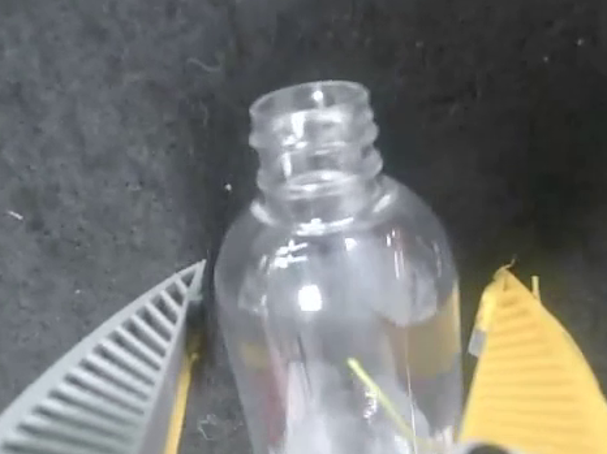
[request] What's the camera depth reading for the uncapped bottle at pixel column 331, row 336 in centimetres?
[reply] roughly 10.2 cm
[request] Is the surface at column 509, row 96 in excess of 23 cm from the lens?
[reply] no
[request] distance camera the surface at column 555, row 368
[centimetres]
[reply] roughly 10.0 cm
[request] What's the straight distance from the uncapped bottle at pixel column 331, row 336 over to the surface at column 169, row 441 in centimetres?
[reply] roughly 3.2 cm
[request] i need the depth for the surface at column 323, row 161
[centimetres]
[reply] roughly 10.1 cm
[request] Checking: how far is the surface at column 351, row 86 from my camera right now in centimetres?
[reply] roughly 11.0 cm
